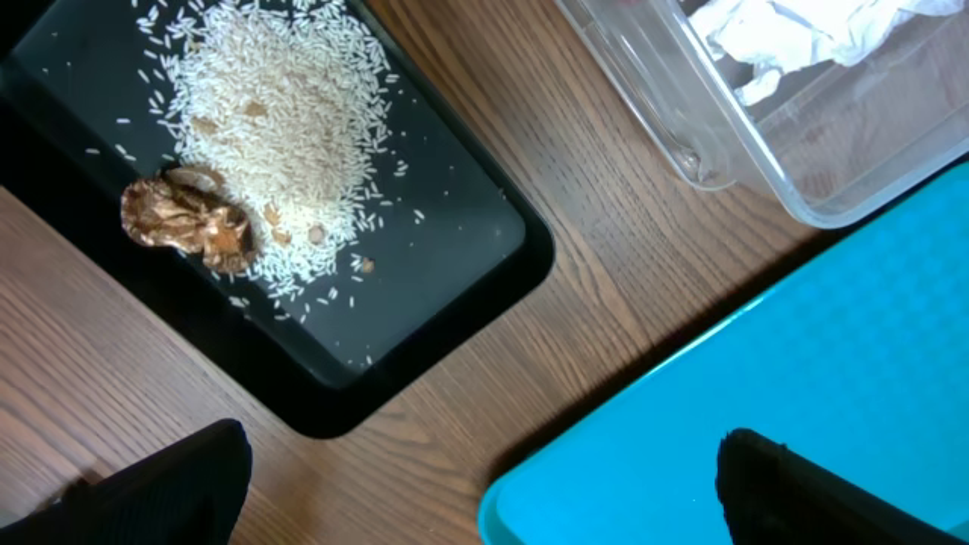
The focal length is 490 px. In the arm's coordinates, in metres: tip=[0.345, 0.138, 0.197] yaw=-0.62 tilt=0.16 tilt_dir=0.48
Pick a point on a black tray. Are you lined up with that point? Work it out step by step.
Black tray: at (462, 264)
Spot straight below the gripper: (461, 224)
Gap right in the image: about 0.000 m
Gap up in the image: about -0.024 m
Image right, in the arm's axes = (cos(yaw), sin(yaw)) = (cos(-0.62), sin(-0.62)) = (0.814, -0.581)
Image up, in the arm's axes = (-sin(yaw), cos(yaw)) = (0.581, 0.814)
Move = gap right * image right + gap up * image up = 0.000 * (0.814, -0.581) + (-0.024) * (0.581, 0.814) = (-0.014, -0.020) m
Target = tip + move = (0.345, 0.138) + (-0.014, -0.020) = (0.331, 0.118) m
Length of the move = sqrt((-0.014)^2 + (-0.020)^2) = 0.024 m
Lined up (within 0.02 m)? 0.024 >= 0.02, so no
